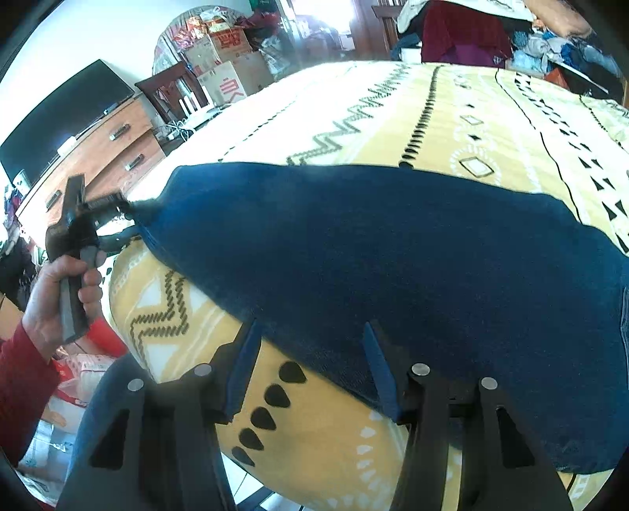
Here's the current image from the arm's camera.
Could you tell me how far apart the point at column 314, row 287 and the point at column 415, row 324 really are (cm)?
8 cm
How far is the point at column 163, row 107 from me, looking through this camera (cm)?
114 cm
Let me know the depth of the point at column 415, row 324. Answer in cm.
14 cm
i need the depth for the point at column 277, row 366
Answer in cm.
15 cm
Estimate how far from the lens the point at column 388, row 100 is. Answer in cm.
41 cm
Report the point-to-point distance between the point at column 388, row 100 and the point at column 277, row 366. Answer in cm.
52 cm
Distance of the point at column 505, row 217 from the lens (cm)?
17 cm
